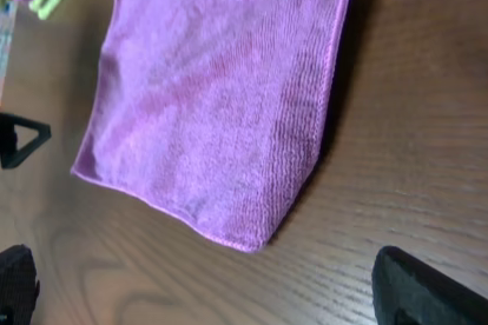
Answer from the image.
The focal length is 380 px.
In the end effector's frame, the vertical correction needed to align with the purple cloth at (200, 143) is 4.0 cm down.
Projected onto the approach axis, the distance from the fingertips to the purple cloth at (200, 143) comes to 16.0 cm.
